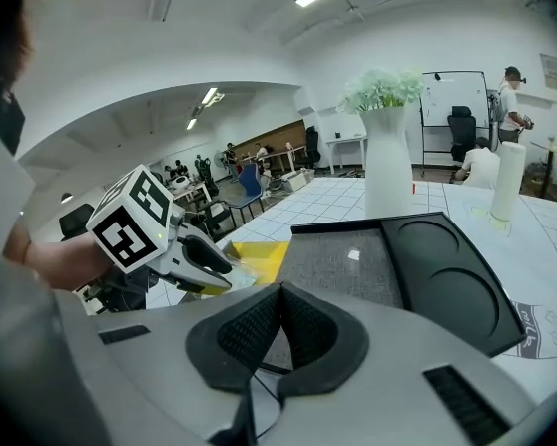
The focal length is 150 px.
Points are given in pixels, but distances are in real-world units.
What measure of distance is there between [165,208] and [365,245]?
0.857ft

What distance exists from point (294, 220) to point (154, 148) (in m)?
5.46

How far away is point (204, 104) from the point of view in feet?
10.92

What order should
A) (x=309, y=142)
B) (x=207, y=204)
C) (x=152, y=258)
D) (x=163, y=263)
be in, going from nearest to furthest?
(x=152, y=258)
(x=163, y=263)
(x=207, y=204)
(x=309, y=142)

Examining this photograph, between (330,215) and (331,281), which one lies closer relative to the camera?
(331,281)

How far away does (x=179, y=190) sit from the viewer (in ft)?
7.67

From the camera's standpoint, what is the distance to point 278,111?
3410mm

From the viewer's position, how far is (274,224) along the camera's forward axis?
0.45 metres

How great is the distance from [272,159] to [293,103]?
170.7 cm

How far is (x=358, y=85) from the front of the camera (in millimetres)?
149

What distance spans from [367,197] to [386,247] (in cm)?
12.4

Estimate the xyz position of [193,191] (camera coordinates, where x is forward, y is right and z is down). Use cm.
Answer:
(243.9, -151.5, -54.0)

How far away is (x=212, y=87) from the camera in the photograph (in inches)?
69.33

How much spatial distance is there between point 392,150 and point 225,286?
0.33m

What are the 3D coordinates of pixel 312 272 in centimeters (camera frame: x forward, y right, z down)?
(18.7, 4.3, 6.4)

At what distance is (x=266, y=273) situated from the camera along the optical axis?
0.29 meters

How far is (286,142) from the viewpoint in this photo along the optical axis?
3.74 m

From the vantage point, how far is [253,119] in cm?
391.5

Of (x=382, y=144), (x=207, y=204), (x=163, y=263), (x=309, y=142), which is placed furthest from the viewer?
(x=309, y=142)

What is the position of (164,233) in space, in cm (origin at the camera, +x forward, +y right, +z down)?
(13.4, -11.6, 1.3)

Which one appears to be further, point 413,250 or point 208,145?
point 208,145

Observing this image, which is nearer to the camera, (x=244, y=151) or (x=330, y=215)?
(x=330, y=215)

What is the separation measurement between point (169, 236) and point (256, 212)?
2.31m
